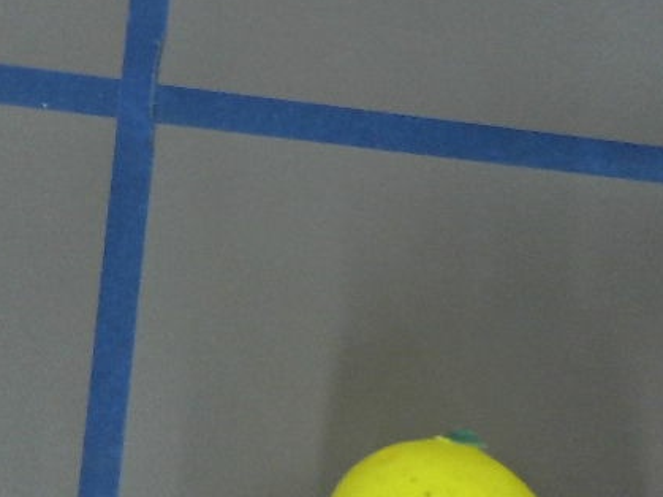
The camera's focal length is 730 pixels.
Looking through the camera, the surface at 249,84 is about 19 cm away.
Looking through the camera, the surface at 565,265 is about 19 cm away.
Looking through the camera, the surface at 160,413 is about 19 cm away.
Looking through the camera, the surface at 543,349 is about 19 cm away.
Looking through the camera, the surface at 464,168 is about 19 cm away.
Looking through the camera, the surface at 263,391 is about 19 cm away.
